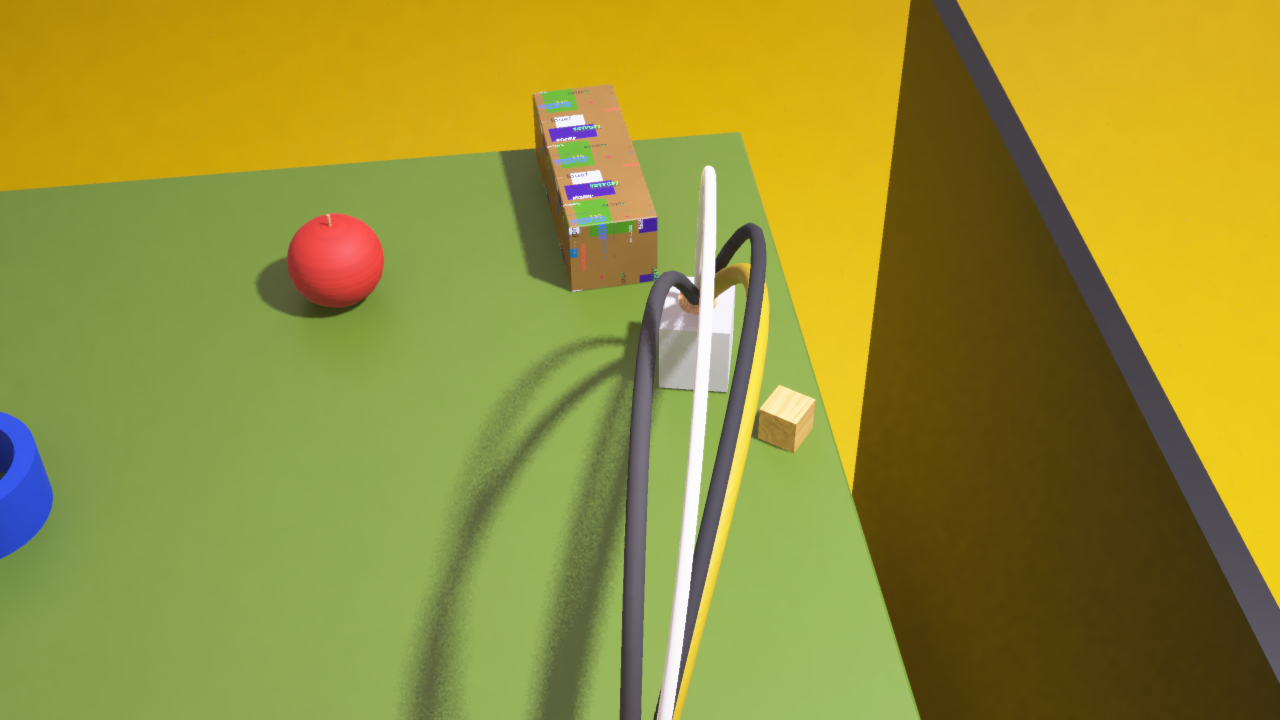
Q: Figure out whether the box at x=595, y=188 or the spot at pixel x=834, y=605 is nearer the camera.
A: the spot at pixel x=834, y=605
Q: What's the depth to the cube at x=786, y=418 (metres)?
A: about 1.146 m
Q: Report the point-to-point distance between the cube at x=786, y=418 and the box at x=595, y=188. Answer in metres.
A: about 0.263 m
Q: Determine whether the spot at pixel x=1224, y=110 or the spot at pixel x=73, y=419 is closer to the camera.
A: the spot at pixel x=73, y=419
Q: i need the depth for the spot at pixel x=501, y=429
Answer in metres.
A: about 1.181 m
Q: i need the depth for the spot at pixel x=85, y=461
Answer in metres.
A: about 1.160 m
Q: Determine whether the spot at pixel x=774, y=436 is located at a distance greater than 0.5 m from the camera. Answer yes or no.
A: yes
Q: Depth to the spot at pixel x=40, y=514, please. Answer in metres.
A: about 1.110 m
